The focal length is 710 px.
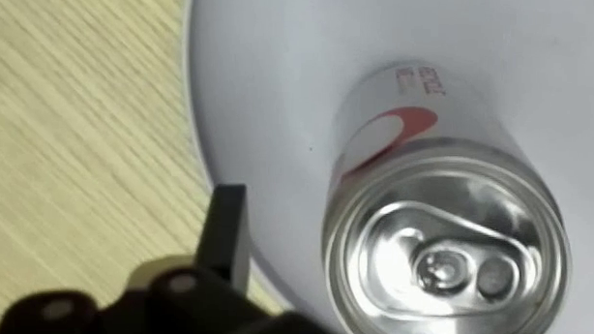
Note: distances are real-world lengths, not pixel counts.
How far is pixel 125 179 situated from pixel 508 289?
160 mm

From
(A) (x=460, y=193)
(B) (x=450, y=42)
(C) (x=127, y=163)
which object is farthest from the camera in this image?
(C) (x=127, y=163)

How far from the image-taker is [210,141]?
0.251 m

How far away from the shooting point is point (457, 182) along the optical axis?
153 mm

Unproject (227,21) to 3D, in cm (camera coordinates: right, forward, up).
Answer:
(-2.4, 24.1, 5.0)

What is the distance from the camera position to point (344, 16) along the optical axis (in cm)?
24.5

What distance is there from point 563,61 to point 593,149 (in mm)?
35

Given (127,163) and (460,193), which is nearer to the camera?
(460,193)

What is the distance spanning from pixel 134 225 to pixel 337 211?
13.8 centimetres

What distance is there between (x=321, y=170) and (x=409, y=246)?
10.6cm

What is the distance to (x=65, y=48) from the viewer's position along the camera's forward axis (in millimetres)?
256

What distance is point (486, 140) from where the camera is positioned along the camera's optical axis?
0.520 ft

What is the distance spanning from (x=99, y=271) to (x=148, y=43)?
0.094 metres

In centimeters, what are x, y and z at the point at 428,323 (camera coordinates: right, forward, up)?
(3.0, 16.3, -3.6)

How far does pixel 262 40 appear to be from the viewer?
245 mm

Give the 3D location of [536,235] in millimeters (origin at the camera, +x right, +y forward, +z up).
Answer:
(52, 155, -15)

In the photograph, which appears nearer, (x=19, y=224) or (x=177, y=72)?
(x=177, y=72)

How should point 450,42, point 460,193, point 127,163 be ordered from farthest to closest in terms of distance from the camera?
point 127,163
point 450,42
point 460,193

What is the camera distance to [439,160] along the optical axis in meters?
0.152

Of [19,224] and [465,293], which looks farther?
[19,224]

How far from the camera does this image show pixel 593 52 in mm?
245

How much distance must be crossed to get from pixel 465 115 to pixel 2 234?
192mm

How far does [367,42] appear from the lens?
247 mm
